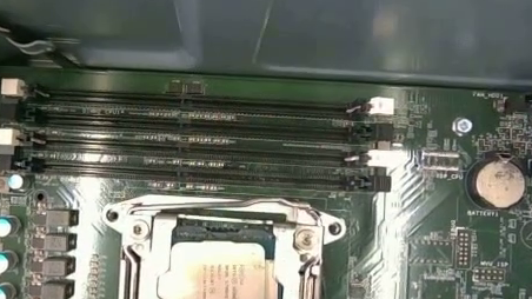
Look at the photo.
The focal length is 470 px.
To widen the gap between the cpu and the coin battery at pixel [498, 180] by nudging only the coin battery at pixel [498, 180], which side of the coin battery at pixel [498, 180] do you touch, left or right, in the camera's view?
left
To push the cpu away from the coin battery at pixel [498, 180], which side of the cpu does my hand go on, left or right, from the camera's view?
right
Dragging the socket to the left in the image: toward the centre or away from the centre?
away from the centre
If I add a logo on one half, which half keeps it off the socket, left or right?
right
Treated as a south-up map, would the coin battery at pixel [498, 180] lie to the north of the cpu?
no
